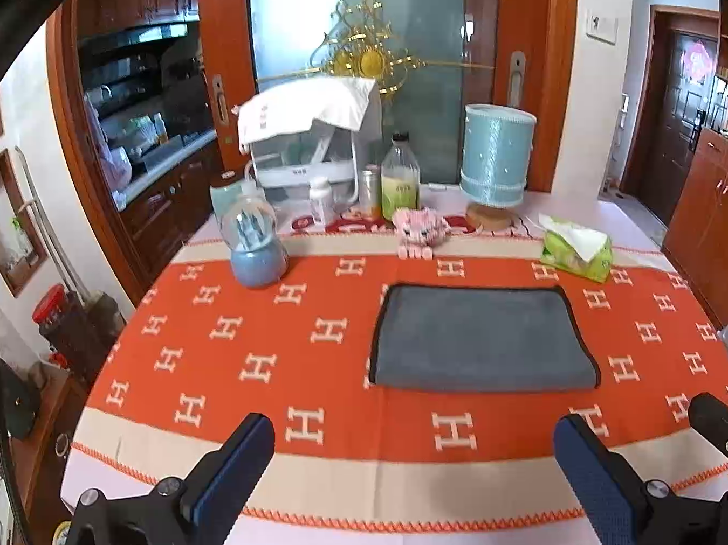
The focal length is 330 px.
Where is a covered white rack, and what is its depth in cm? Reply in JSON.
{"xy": [310, 135], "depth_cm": 60.7}
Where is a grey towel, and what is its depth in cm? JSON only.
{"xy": [482, 340], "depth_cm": 44.0}
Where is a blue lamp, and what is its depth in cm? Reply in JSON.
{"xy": [495, 157], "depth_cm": 53.1}
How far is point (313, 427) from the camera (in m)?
0.360
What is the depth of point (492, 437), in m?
0.353
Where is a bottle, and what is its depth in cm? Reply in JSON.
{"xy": [400, 176], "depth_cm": 56.2}
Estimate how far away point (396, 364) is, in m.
0.392
